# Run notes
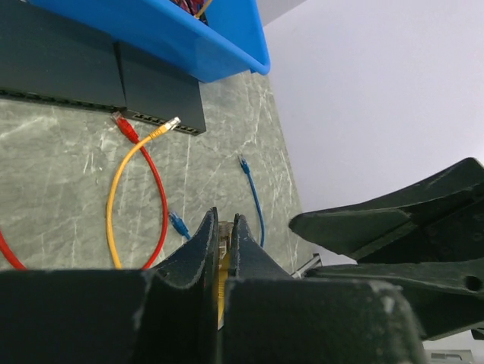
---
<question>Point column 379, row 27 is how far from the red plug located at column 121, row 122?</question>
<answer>The distance is about 0.691 meters.</answer>
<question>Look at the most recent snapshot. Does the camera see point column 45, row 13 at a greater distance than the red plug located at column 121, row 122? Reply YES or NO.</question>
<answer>NO</answer>
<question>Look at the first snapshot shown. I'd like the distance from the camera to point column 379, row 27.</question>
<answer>Somewhere near 0.745 meters.</answer>
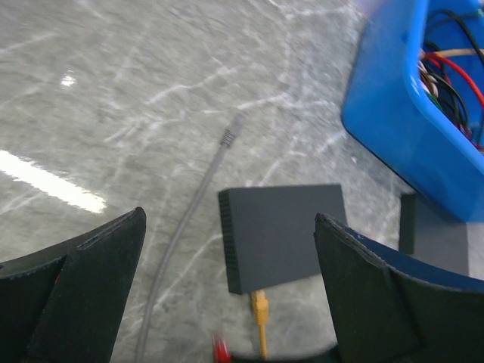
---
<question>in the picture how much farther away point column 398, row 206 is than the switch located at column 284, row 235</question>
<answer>It's 0.158 meters farther away.</answer>
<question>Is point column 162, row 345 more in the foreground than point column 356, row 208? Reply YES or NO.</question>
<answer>YES</answer>
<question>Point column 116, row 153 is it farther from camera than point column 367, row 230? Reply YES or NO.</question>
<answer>NO</answer>
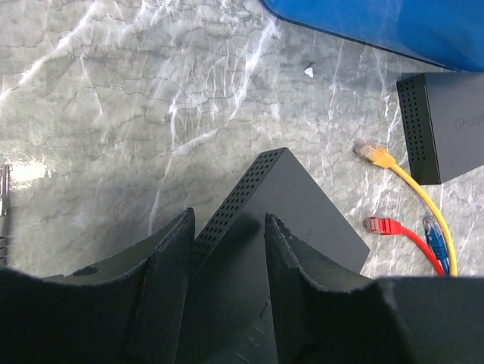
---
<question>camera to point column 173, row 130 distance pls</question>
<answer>It's roughly 0.158 meters from the lens.</answer>
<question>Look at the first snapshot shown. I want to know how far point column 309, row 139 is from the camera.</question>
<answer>0.845 meters, roughly.</answer>
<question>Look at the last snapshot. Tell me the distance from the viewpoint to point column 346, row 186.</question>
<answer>Close to 0.230 meters.</answer>
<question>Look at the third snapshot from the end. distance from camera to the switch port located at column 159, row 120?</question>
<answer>About 0.431 meters from the camera.</answer>
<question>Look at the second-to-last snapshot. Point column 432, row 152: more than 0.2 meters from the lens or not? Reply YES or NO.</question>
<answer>YES</answer>
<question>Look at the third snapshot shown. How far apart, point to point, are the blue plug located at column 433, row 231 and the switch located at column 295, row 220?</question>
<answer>I get 0.201 meters.</answer>
